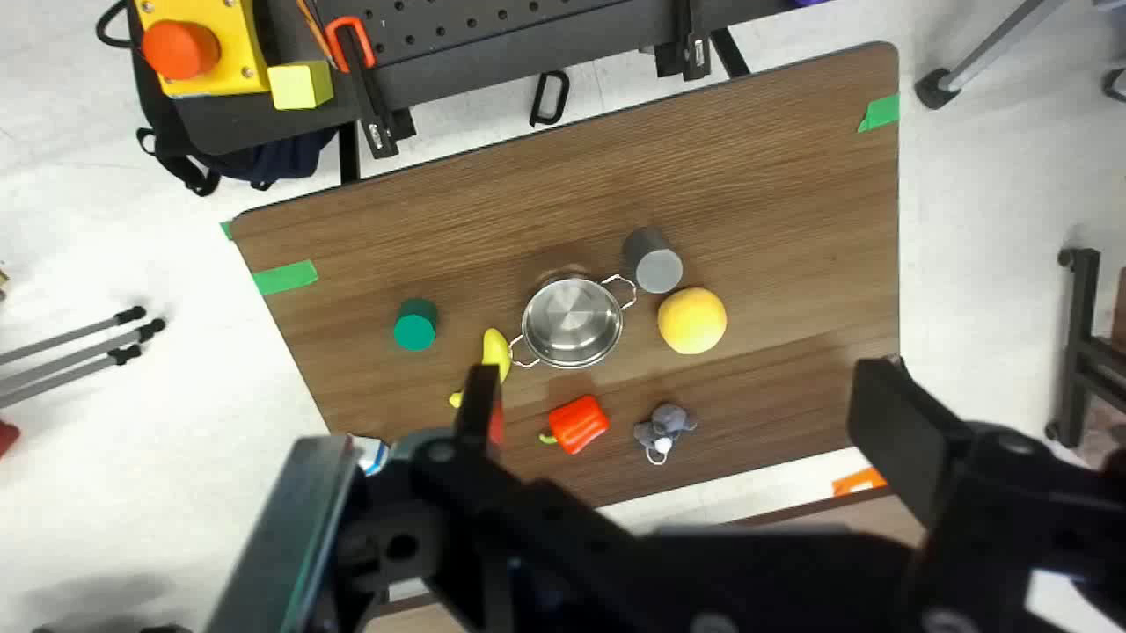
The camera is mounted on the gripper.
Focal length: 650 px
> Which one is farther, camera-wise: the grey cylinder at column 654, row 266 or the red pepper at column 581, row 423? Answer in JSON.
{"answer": "red pepper"}
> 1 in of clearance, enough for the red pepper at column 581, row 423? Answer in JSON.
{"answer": false}
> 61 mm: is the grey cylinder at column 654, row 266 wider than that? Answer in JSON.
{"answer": false}
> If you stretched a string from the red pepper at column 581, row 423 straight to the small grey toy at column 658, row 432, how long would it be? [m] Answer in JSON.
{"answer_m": 0.088}
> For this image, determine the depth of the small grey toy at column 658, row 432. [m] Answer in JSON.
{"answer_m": 0.715}
